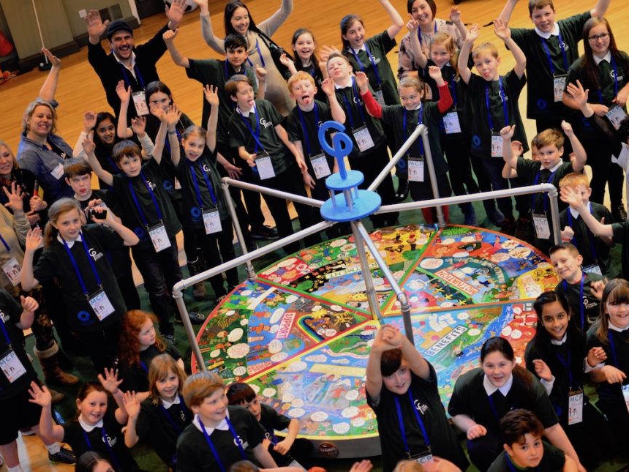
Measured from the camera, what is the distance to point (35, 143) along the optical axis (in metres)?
6.33

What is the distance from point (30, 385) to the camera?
17.2ft

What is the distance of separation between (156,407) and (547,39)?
387 cm

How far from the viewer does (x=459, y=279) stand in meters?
5.55

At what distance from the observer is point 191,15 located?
49.2 ft

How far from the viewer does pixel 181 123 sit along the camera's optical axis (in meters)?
6.77

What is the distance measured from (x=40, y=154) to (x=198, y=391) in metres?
2.87

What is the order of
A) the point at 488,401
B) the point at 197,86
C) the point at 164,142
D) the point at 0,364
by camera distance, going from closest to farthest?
the point at 488,401, the point at 0,364, the point at 164,142, the point at 197,86

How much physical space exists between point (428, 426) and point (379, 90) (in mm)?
3613

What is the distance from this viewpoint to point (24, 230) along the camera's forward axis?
5938 millimetres

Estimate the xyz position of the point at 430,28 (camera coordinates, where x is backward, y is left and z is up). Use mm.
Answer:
(-7005, -934, 1669)

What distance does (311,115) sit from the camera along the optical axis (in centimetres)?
648

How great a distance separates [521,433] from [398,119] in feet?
10.1

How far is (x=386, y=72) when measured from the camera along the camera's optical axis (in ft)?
23.3

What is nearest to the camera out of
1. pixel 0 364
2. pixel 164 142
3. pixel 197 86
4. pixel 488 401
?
pixel 488 401

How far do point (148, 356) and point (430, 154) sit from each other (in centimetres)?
239

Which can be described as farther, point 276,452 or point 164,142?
point 164,142

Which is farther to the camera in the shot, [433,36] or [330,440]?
[433,36]

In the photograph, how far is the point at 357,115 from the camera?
655 cm

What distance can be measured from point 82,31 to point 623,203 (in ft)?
34.0

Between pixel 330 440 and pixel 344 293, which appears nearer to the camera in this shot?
pixel 330 440

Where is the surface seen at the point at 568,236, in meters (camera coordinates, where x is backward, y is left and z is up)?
(-5.32, -1.55, 0.00)

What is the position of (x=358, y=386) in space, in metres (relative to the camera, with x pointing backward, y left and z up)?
(-4.92, -0.25, -0.85)
